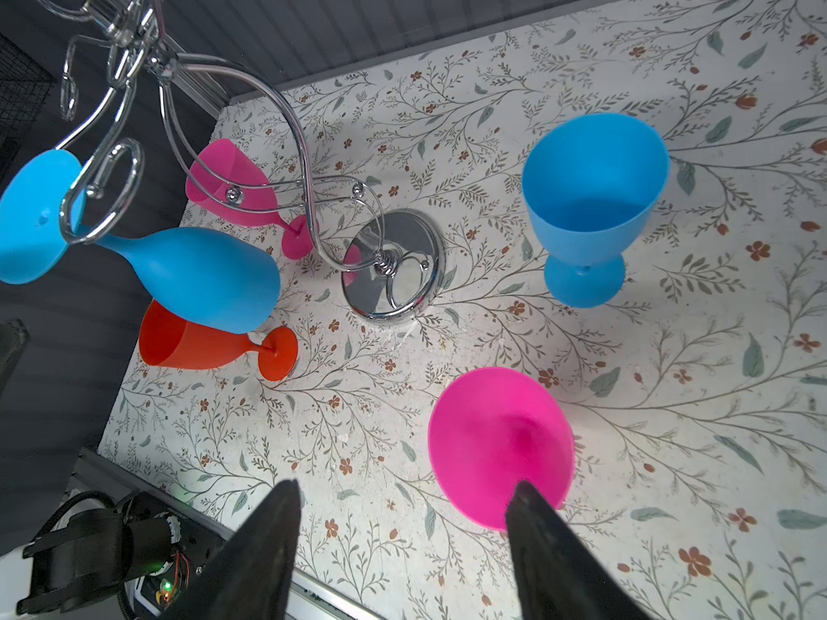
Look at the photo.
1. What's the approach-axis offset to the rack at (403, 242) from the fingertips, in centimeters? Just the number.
37.6
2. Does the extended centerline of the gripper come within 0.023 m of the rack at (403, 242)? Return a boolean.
False
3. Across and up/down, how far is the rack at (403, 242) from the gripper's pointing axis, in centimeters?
left by 0.9, down by 4.6
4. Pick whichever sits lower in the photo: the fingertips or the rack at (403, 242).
The fingertips
